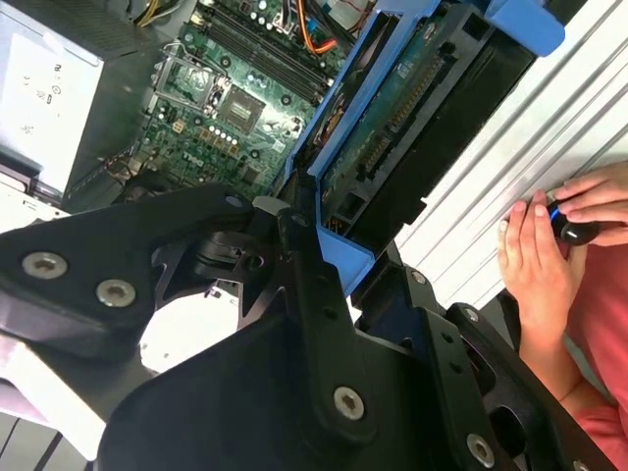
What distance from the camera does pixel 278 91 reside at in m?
0.43

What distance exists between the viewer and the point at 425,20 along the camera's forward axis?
12.4cm

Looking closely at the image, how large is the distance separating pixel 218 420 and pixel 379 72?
0.12m

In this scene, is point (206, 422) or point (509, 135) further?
point (509, 135)

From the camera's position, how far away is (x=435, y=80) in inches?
4.32

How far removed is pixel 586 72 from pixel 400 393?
0.49 meters

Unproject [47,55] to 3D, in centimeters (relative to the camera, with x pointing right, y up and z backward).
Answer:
(-19.7, 13.1, -28.5)

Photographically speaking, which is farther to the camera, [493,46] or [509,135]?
[509,135]

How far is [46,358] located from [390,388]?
65 mm

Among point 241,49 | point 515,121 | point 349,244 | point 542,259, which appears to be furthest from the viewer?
point 542,259

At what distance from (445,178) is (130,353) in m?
0.48

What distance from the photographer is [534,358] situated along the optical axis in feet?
1.93

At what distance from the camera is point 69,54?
0.933 ft

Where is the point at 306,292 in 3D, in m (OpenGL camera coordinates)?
(-0.001, -0.013, -0.087)

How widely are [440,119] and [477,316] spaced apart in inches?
2.47

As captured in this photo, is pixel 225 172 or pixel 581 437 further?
pixel 225 172

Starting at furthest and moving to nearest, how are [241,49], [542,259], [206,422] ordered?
[542,259] → [241,49] → [206,422]

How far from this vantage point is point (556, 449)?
84 mm

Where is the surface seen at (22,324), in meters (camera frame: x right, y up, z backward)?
(-0.049, -0.015, -0.064)

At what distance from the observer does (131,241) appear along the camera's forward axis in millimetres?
83

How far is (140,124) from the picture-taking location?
45.4 centimetres

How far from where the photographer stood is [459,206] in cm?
51.5

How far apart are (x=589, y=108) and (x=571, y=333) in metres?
0.42
